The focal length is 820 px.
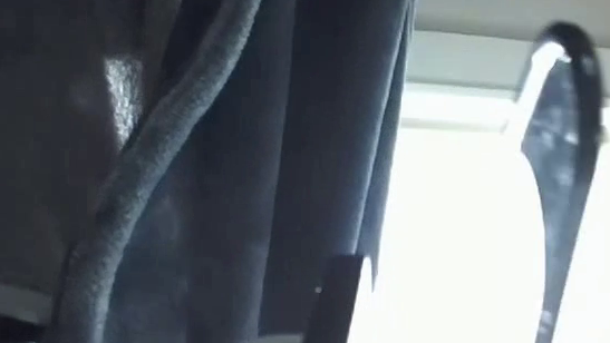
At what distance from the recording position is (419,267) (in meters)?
1.186

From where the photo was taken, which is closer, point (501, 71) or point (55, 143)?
point (55, 143)

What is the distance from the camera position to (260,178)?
376 mm

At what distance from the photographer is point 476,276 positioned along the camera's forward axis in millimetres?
1193

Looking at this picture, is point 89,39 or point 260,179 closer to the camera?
point 260,179

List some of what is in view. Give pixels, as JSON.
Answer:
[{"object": "hanger", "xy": [570, 127]}]

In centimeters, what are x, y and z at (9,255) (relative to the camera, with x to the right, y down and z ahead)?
(-12.2, 3.6, 36.7)

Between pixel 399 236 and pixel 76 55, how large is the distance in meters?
0.834

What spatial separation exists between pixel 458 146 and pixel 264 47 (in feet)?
3.125

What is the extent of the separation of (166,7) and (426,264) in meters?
0.836

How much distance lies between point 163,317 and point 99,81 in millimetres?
141

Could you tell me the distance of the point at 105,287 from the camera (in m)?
0.287

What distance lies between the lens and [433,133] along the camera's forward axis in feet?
4.286

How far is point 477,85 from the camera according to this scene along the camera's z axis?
1355 mm

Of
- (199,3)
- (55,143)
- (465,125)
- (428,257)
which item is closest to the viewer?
(199,3)

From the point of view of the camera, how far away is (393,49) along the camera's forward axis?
0.445 metres

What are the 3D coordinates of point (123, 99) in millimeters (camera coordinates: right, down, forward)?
(-88, -35, 427)

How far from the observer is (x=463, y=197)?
4.116 feet
